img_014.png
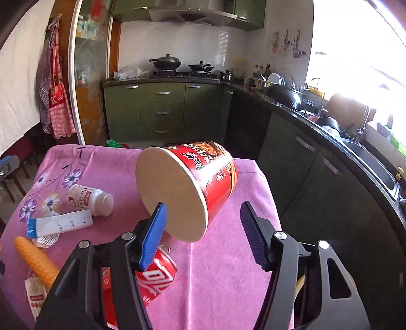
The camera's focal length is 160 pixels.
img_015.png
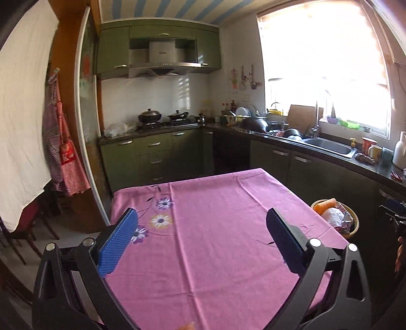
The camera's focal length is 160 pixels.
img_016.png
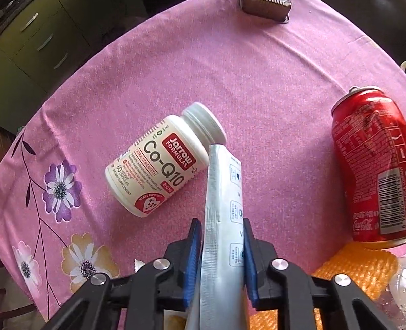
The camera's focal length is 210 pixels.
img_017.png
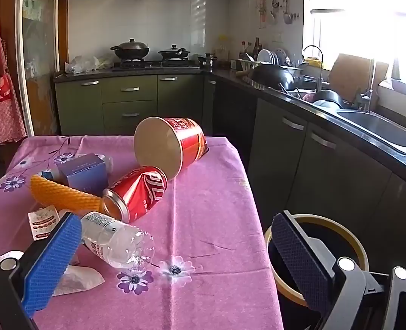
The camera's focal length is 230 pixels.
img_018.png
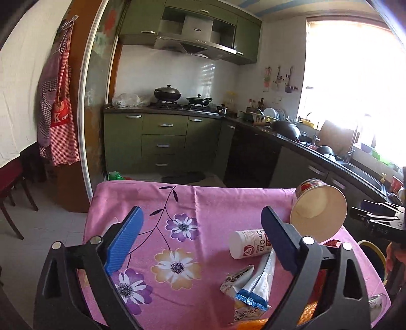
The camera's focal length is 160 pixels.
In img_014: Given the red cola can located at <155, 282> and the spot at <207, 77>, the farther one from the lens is the spot at <207, 77>.
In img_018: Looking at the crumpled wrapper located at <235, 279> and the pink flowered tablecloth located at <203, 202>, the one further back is the pink flowered tablecloth.
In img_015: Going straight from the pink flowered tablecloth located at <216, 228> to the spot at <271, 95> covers 1719 mm.
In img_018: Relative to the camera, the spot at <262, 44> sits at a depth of 1537 mm.
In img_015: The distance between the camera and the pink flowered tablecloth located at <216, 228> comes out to 381 mm.
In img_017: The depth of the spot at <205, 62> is 2027 mm.
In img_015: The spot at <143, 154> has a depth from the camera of 1745 mm.
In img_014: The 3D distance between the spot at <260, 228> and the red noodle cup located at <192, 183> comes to 80 mm.
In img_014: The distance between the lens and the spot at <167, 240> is 207 mm.
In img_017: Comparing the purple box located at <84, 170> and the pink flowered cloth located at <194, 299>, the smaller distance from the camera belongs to the pink flowered cloth.
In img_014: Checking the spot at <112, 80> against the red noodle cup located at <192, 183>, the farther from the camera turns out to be the spot at <112, 80>.
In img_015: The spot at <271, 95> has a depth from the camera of 1552 mm.
